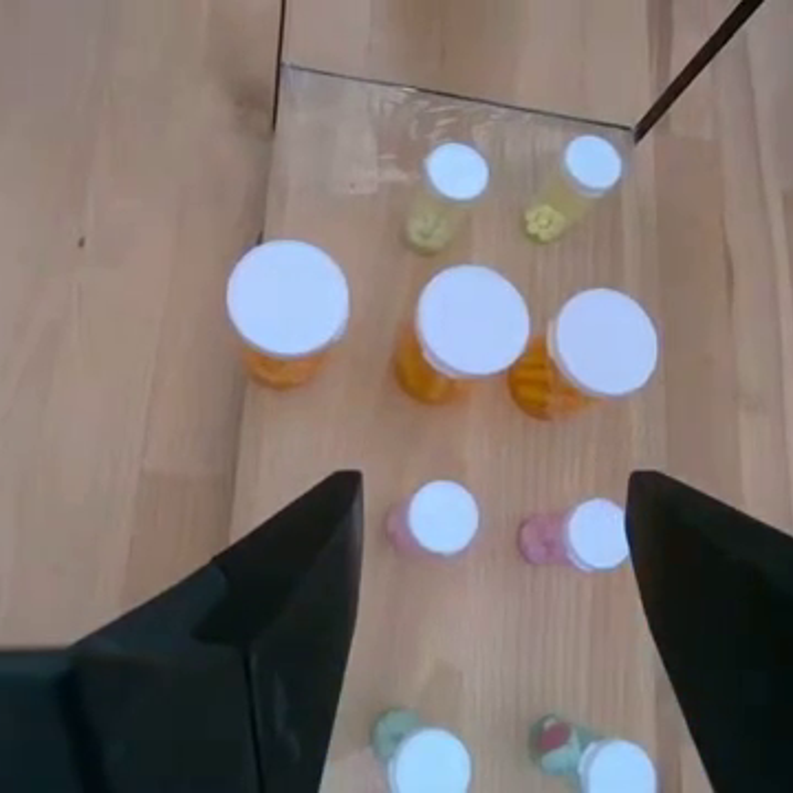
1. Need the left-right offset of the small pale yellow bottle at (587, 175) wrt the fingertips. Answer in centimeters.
6.4 centimeters right.
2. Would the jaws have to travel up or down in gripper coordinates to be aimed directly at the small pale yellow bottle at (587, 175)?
Up.
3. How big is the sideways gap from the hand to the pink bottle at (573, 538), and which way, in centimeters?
4.9 centimeters right.
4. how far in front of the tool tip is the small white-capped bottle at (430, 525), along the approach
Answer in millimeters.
Approximately 132 millimeters.
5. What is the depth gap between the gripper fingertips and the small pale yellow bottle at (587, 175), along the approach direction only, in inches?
Approximately 9.2 inches.
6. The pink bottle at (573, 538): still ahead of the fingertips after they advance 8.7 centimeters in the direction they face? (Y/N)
Y.
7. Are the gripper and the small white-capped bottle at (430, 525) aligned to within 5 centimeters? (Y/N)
N.
